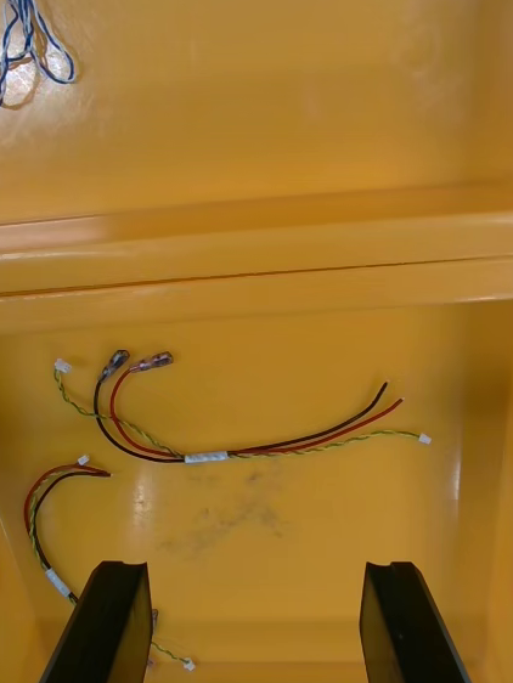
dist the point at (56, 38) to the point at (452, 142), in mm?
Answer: Just about 174 millimeters.
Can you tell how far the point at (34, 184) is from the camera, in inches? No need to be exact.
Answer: It's roughly 9 inches from the lens.
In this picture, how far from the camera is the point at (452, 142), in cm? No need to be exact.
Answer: Looks like 21 centimeters.
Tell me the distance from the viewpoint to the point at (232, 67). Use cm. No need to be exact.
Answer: Its depth is about 20 centimeters.
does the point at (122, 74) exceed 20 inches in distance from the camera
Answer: no
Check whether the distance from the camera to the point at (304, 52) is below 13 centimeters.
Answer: no
